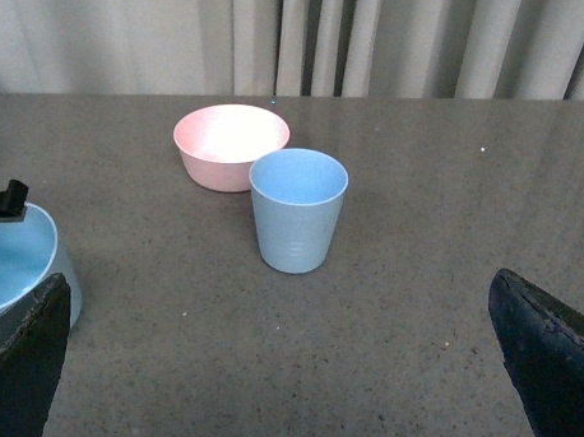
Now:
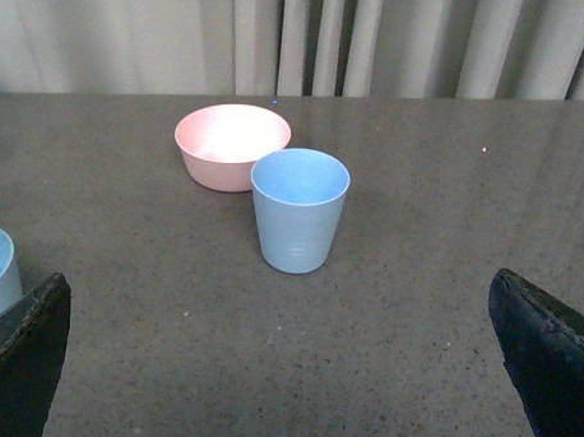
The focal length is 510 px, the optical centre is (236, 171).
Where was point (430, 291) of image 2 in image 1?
[428, 290]
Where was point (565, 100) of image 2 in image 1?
[564, 99]
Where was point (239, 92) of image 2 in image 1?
[237, 92]
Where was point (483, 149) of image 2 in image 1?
[482, 149]
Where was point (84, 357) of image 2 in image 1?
[83, 357]
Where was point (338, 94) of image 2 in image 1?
[337, 94]
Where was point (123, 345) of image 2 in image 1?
[121, 346]
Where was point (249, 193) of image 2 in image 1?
[247, 193]
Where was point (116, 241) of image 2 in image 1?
[115, 241]
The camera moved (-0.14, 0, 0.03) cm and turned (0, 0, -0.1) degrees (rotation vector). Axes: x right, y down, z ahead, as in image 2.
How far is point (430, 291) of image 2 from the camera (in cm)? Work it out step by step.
In image 1: (428, 290)
Lens distortion: small
Without the rotation = (428, 290) rotated by (0, 0, 0.1) degrees = (428, 290)
Parallax in x = 428 - 430 = -2 px, too small to triangulate
Estimated depth ~ 40.1 cm
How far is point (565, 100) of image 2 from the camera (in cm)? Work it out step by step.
In image 1: (564, 99)
Lens distortion: small
Without the rotation = (564, 99) rotated by (0, 0, 0.1) degrees = (564, 100)
Parallax in x = 564 - 565 = -1 px, too small to triangulate
Estimated depth ~ 68.6 cm
